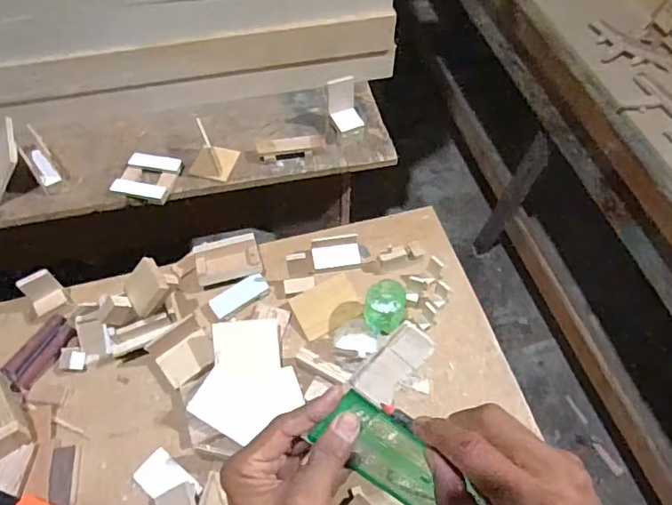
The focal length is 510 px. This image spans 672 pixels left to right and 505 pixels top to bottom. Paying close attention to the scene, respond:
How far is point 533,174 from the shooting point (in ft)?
4.847

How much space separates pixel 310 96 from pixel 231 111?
16.0cm

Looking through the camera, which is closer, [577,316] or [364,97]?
[364,97]

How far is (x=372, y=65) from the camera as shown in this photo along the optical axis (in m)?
0.992

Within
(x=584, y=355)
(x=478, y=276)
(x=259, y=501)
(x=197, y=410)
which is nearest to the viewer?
(x=259, y=501)

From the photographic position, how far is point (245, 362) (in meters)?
0.691

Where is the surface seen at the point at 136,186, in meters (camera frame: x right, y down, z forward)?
(-0.331, -0.110, 0.844)

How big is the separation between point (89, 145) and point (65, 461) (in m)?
0.553

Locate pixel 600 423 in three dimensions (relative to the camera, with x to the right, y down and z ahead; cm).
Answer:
(72.3, 46.8, 139.1)

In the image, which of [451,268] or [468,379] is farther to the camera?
[451,268]

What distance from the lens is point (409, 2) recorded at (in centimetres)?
202.9

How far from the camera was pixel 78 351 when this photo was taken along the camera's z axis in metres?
0.706

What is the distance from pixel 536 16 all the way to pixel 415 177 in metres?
0.789

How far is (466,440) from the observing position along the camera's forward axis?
26.9cm

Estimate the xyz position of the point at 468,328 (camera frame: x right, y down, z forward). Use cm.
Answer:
(19.5, 11.2, 74.7)

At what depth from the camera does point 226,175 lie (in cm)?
89.3

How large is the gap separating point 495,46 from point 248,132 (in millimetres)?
845

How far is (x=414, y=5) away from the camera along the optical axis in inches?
79.88

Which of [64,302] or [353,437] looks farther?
[64,302]

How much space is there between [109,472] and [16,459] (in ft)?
0.359

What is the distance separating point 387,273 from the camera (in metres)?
0.787

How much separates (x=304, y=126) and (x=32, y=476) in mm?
686

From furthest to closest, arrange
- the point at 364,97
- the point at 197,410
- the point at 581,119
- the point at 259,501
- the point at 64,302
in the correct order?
the point at 581,119 → the point at 364,97 → the point at 64,302 → the point at 197,410 → the point at 259,501
